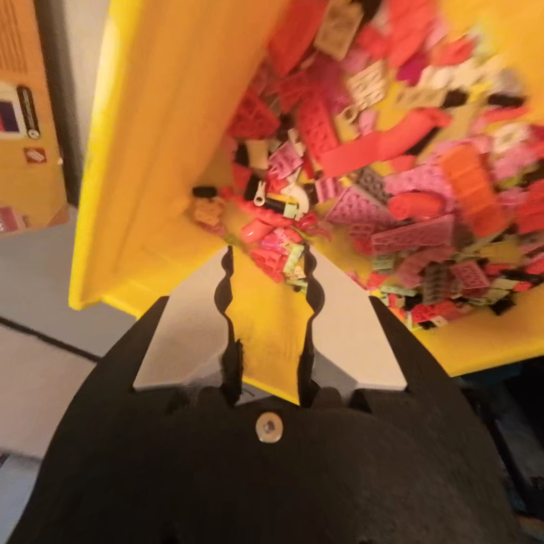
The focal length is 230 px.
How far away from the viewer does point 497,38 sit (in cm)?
10.1

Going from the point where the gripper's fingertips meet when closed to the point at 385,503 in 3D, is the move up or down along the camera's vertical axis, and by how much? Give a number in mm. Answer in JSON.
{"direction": "down", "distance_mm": 56}

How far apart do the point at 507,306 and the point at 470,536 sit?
0.224 m

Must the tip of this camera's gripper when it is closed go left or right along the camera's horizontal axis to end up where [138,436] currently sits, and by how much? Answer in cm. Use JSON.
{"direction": "left", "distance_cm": 3.0}

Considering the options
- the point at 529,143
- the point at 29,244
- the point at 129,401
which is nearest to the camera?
the point at 129,401

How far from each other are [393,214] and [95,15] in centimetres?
19.7

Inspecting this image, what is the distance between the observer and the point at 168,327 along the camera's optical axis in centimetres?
7.9

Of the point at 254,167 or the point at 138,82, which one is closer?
the point at 138,82

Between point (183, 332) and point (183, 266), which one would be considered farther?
point (183, 266)

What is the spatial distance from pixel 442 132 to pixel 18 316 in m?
0.547

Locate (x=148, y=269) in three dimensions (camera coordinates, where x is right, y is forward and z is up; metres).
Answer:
(-0.079, 0.146, 0.002)

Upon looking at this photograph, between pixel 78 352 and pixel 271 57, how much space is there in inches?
107.77

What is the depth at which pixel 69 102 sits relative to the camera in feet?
0.478

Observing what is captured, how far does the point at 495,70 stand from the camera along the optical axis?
10.9cm

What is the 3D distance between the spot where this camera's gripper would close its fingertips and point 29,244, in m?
0.267

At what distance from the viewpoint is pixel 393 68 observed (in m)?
0.116

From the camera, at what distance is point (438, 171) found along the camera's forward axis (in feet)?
0.451

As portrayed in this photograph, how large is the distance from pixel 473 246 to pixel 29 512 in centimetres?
23.6

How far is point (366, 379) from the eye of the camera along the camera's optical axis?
6.4 centimetres

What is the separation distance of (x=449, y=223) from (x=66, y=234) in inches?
12.74

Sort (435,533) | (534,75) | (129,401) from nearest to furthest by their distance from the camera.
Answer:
1. (435,533)
2. (129,401)
3. (534,75)

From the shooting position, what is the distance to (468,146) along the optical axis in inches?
4.86

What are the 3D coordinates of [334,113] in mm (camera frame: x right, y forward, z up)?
(35, 130, 90)

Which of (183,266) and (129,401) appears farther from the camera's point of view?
(183,266)

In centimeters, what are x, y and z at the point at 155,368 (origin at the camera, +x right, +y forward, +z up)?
(-3.4, 6.6, -2.8)

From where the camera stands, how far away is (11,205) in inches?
6.00

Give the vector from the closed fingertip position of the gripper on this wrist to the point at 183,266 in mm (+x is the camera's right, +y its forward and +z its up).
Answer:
(-64, 11, -11)
